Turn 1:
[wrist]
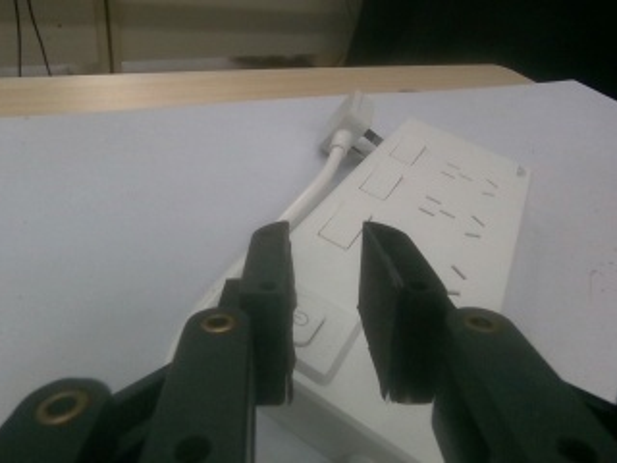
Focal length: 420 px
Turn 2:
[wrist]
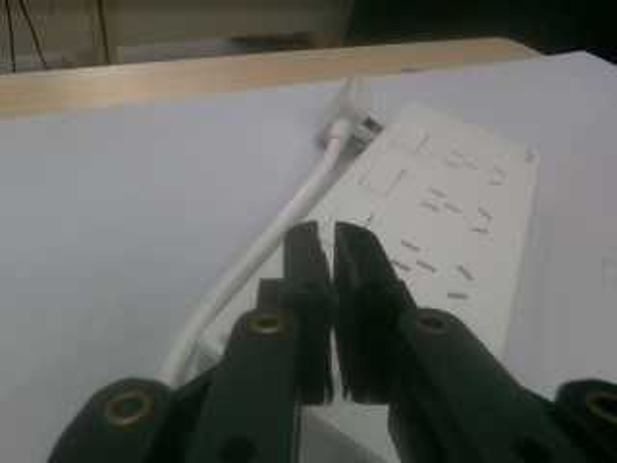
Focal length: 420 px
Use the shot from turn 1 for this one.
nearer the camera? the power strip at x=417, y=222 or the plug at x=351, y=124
the power strip

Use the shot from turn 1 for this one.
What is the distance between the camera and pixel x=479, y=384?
2.4 inches

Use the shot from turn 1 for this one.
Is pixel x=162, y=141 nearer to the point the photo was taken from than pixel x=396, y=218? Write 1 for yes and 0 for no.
0

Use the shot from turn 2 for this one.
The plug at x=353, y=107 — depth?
9.4 inches

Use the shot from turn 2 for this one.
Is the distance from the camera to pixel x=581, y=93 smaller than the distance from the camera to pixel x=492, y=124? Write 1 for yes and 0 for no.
0

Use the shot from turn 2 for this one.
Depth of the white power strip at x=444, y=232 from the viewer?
7.2 inches

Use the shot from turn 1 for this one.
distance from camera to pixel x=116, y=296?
6.1 inches

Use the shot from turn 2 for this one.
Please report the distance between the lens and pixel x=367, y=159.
8.3 inches

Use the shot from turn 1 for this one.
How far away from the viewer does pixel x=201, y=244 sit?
7.3 inches

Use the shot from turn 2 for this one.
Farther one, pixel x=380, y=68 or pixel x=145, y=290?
pixel x=380, y=68

